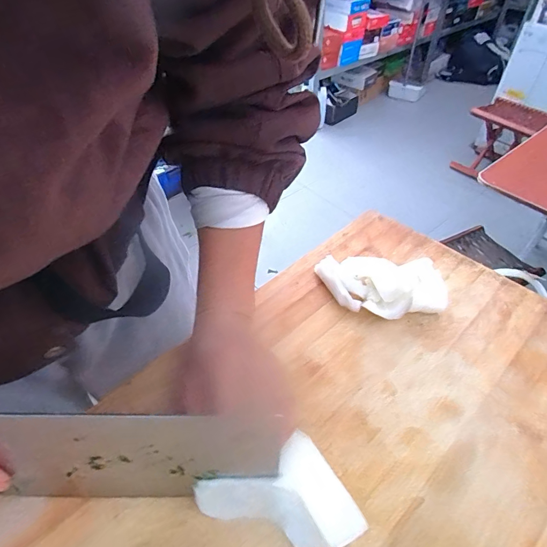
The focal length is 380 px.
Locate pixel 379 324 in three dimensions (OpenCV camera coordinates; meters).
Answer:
(0.099, 0.048, 0.353)

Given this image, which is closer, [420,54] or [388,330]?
[388,330]

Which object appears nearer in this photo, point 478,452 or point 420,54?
point 478,452

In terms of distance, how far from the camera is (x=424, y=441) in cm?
27.9

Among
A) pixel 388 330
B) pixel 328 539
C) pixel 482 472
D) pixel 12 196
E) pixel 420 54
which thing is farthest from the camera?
pixel 420 54

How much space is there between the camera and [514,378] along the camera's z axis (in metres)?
0.309

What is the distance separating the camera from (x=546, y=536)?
0.237m

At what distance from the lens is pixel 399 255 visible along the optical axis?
1.353 ft

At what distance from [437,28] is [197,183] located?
2.667m

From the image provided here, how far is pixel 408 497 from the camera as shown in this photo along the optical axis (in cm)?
25.4

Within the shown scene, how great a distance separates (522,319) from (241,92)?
1.033 feet

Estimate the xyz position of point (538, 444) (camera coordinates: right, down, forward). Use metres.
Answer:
(0.194, 0.125, 0.275)

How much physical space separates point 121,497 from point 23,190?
0.224m

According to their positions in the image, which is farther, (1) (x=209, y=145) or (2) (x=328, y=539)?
(1) (x=209, y=145)

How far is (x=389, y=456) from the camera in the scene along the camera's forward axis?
0.273m

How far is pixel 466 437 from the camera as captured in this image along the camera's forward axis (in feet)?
0.919

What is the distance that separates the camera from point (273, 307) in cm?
36.1

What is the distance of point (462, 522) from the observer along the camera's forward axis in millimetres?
244

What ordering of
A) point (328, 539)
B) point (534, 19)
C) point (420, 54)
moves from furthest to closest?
point (420, 54), point (534, 19), point (328, 539)

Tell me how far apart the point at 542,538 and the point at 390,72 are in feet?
8.645

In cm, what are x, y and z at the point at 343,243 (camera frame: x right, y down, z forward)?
(7.8, -3.3, 42.0)

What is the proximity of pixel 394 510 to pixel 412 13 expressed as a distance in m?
2.476
